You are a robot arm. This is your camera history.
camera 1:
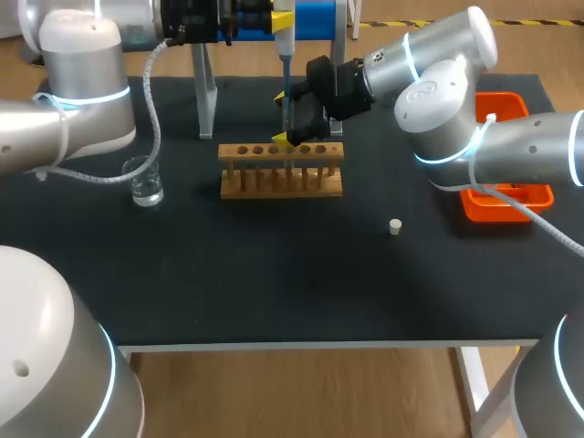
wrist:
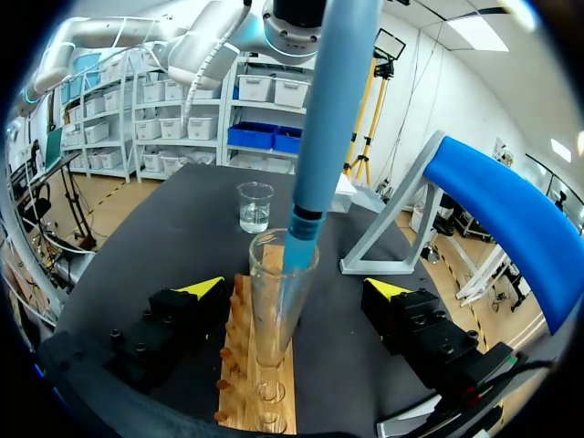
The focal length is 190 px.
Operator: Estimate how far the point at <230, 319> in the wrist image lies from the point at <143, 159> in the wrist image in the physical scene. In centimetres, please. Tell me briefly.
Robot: About 266.4 cm.
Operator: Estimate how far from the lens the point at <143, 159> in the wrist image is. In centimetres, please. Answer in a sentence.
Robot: I'd estimate 186.0 cm.
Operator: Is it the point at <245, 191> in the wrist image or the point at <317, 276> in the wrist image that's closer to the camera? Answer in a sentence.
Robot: The point at <317, 276> in the wrist image is the nearer one.
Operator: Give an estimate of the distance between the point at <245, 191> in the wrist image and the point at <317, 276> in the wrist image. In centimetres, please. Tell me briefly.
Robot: Looks like 20.2 cm.
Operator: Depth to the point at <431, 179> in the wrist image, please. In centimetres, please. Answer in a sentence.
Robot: It's about 20.3 cm away.
